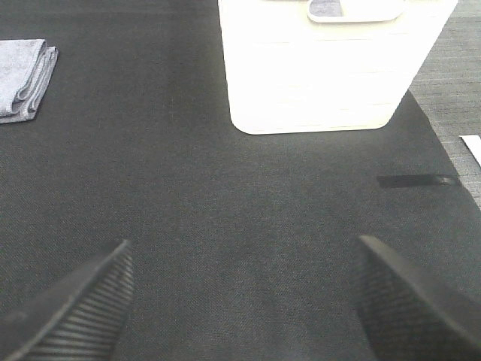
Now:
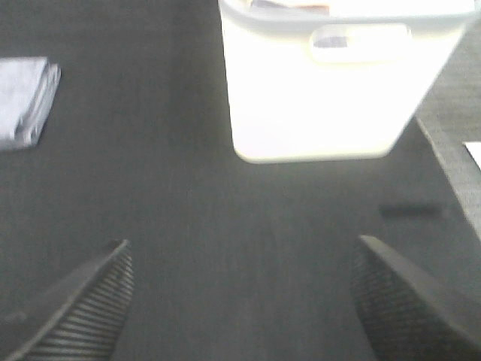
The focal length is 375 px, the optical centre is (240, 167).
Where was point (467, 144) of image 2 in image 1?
[464, 137]
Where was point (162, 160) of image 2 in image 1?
[159, 133]
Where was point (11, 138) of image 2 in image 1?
[8, 111]
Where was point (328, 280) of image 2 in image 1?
[327, 244]
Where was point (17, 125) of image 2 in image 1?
[14, 100]
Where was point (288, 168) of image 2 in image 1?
[285, 140]
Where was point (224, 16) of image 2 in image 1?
out of view
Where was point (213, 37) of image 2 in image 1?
[209, 19]
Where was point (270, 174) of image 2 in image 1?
[267, 146]
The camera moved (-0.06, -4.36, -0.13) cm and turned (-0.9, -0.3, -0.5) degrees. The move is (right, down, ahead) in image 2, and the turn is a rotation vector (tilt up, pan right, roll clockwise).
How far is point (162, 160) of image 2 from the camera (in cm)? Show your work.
In image 1: (159, 133)
Lens distortion: small
Without the rotation = (159, 133) rotated by (0.9, 0.3, 0.5) degrees = (161, 126)
Parallax in y = 126 - 160 = -34 px
Pixels from centre = 126 - 167 = -41 px
Depth = (focal length * move down - pixels from centre * move ahead) / parallax = (375 * (-4.36) - (-41) * (-0.13)) / (-34) = (-1635 - 5.33) / (-34) = -1640.33 / (-34) = 48.2 cm
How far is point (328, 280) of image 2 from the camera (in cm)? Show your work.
In image 1: (327, 244)
Lens distortion: small
Without the rotation = (327, 244) rotated by (0.9, 0.3, 0.5) degrees = (328, 239)
Parallax in y = 239 - 280 = -41 px
Pixels from centre = 239 - 167 = 72 px
Depth = (focal length * move down - pixels from centre * move ahead) / parallax = (375 * (-4.36) - 72 * (-0.13)) / (-41) = (-1635 - (-9.36)) / (-41) = -1625.64 / (-41) = 39.6 cm
